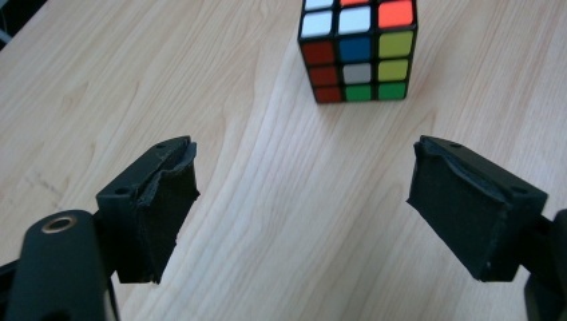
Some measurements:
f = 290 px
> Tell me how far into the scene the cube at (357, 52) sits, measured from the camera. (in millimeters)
In camera coordinates, the cube at (357, 52) has a depth of 148 mm.
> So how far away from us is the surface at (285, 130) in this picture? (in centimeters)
In camera coordinates, the surface at (285, 130) has a depth of 19.0 cm.
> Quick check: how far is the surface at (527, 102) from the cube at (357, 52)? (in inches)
The surface at (527, 102) and the cube at (357, 52) are 3.8 in apart.
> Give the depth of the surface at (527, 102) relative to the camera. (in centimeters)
The distance between the lens and the surface at (527, 102) is 15.5 cm.
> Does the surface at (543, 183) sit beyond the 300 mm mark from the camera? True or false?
False
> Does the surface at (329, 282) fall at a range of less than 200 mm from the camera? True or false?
True
